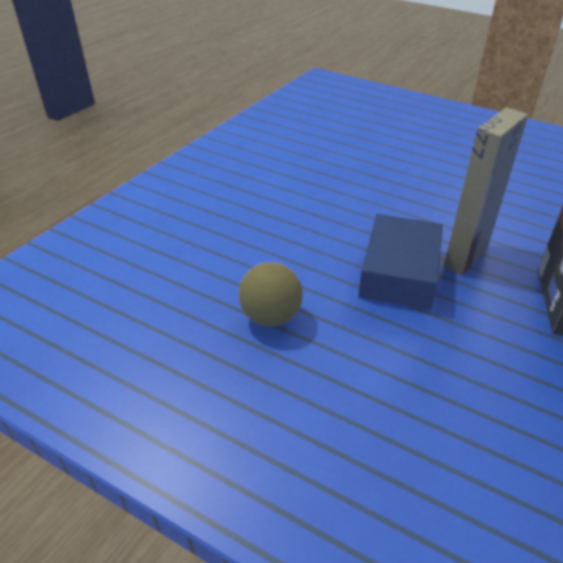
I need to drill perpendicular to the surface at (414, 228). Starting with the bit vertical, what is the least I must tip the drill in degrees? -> 0°
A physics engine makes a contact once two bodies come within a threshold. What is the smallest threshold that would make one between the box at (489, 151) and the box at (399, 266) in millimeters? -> 8mm
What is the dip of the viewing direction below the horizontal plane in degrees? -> 40°
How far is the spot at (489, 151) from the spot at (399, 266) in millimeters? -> 126mm
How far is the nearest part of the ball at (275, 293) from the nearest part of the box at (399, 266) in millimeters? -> 58mm
